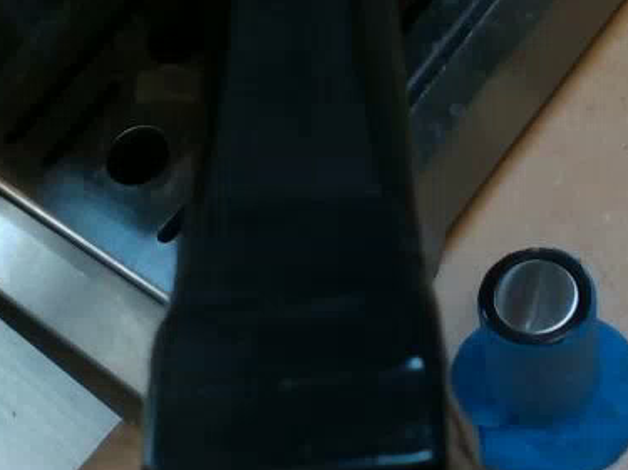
In terms of distance to the camera, which is greater: the point at (108, 256) or the point at (327, 116)? Format: JSON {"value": "point at (108, 256)"}
I'd like the distance from the camera to the point at (113, 337). Answer in centimeters. Format: JSON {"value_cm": 26.3}
Which one is more in the foreground, the point at (12, 321) or the point at (489, 353)? Format: JSON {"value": "point at (489, 353)"}
How far off is the point at (329, 445) from whoever took this picture (centimeters)? Format: JSON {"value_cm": 7.9}
